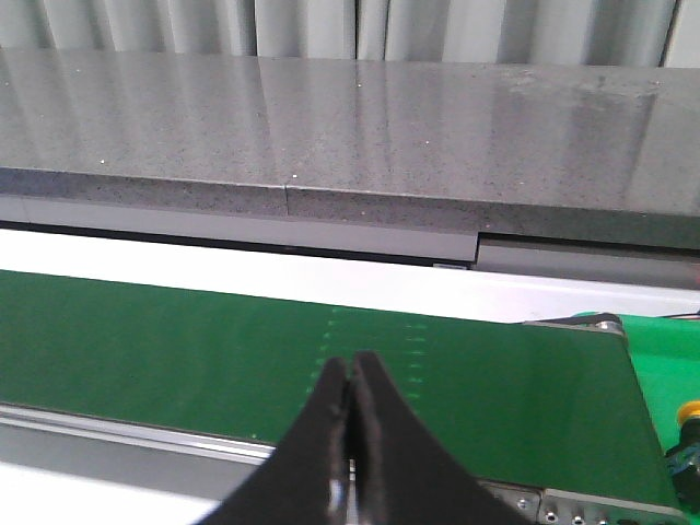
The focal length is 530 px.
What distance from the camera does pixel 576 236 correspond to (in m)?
0.557

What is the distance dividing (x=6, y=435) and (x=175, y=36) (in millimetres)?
1001

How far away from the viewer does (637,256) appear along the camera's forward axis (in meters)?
0.571

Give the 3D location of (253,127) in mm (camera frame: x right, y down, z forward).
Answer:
(-145, -178, 769)

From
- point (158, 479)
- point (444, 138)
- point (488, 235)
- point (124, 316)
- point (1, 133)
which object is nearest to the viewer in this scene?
point (158, 479)

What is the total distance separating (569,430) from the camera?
345 mm

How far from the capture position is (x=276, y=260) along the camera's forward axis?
64.3cm

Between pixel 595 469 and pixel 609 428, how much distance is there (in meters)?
0.036

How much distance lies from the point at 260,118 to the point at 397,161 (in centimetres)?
26.2

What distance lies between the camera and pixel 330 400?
92mm

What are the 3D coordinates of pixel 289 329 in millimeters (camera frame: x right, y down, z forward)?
(-53, 64, 435)

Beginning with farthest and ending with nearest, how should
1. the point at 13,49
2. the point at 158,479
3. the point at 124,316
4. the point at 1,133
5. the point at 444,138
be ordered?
1. the point at 13,49
2. the point at 1,133
3. the point at 444,138
4. the point at 124,316
5. the point at 158,479

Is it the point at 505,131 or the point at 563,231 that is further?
the point at 505,131

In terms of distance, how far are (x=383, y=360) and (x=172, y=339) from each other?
170 mm

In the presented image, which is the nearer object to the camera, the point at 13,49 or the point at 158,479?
the point at 158,479

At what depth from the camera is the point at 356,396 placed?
9.4 cm

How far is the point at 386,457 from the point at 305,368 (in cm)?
33.1

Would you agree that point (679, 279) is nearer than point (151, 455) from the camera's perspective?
No

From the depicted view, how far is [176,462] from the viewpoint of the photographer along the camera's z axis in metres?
0.420

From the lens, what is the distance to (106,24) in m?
1.251

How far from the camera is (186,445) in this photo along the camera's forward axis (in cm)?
36.6

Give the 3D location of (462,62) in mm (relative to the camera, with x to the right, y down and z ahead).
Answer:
(212, -370, 1056)

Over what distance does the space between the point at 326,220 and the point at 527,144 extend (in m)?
0.278
